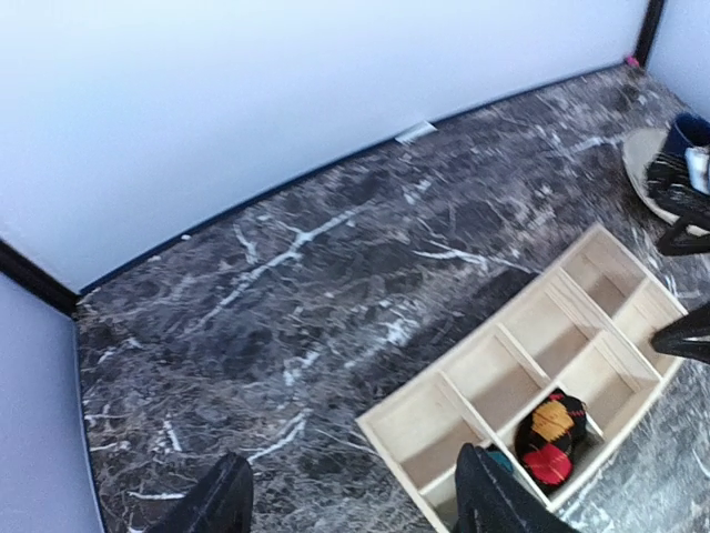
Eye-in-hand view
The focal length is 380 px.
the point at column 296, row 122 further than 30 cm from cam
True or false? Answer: True.
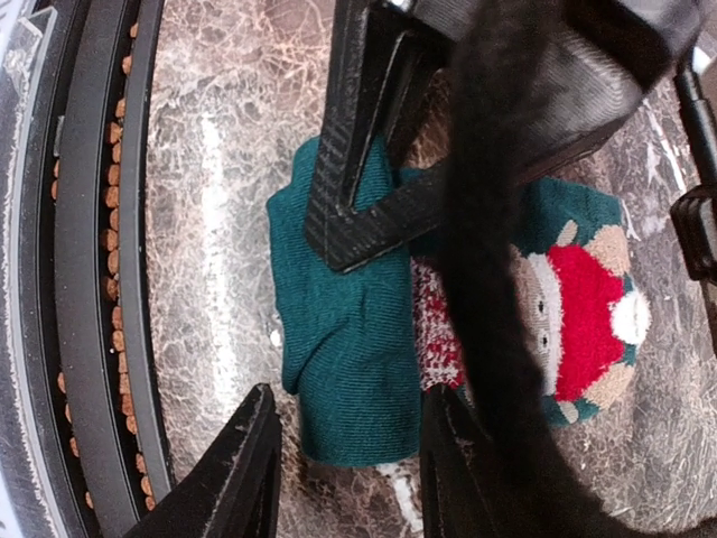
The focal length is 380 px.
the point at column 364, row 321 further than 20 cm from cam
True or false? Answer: False.
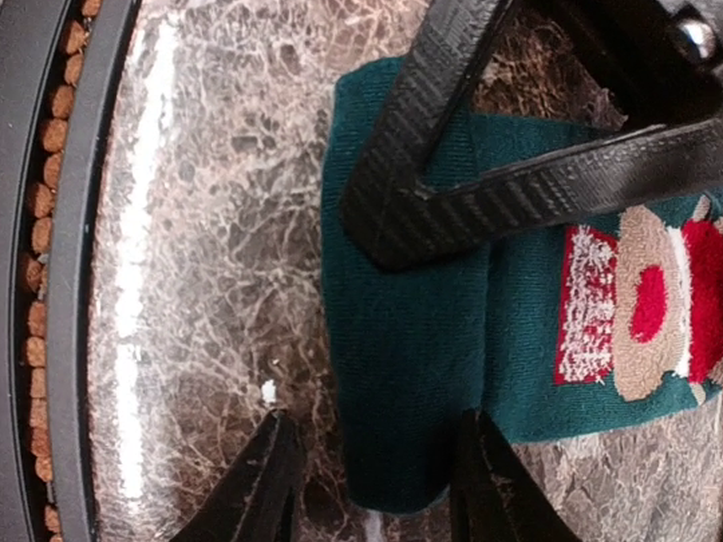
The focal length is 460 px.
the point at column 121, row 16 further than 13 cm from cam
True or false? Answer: False.
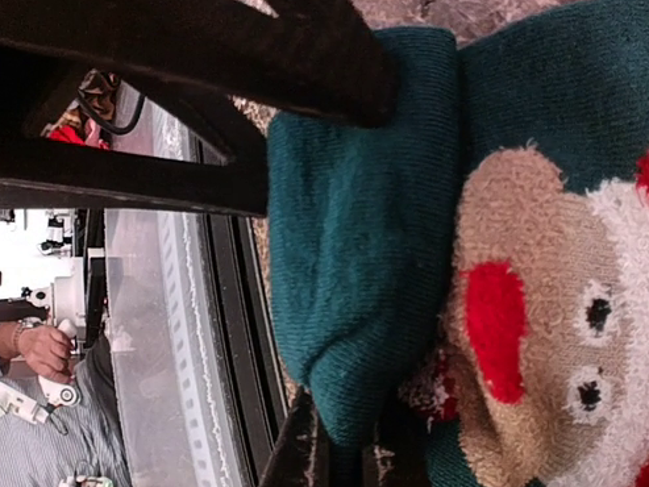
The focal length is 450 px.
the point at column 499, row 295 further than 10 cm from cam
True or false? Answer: False.
